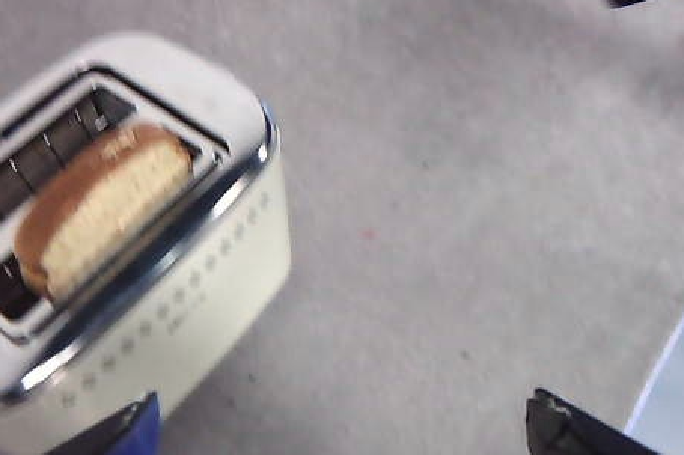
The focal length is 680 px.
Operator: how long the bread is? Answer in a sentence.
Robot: From one end to the other, the bread is roughly 101 mm.
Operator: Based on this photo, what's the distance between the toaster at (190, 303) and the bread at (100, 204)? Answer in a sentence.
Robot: The direct distance between the toaster and the bread works out to 101 mm.
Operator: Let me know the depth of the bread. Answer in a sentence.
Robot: The distance between the lens and the bread is 330 mm.
